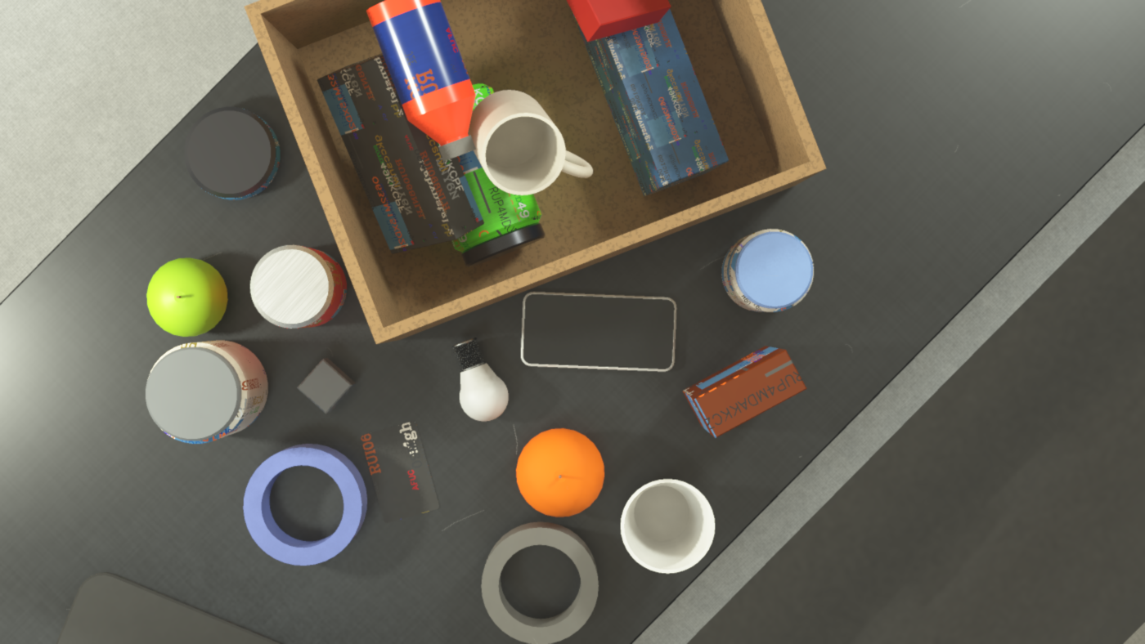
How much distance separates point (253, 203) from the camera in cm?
180.8

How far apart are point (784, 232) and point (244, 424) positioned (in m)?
0.52

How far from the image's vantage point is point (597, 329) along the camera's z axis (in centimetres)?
180.1

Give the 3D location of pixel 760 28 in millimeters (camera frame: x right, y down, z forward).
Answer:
(155, -243, 1588)

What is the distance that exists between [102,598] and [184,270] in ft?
1.06

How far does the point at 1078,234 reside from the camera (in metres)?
2.63

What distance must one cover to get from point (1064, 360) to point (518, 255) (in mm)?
709

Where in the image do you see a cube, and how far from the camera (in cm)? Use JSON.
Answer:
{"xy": [326, 385], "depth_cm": 177.3}

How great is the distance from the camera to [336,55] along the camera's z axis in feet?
5.92

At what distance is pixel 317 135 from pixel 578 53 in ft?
0.91

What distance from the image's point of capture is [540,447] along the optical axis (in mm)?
1747

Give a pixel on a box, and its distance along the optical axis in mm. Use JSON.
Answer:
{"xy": [744, 390], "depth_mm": 1636}

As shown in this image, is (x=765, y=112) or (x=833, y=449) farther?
(x=833, y=449)

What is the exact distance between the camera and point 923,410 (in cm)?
259.1

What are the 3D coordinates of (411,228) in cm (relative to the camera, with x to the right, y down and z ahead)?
(-14.5, -8.4, 173.1)

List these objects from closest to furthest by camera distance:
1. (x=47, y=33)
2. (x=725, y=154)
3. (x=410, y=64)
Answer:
(x=410, y=64) → (x=725, y=154) → (x=47, y=33)

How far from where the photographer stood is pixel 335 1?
1655 mm

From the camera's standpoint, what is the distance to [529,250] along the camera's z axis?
1806 mm
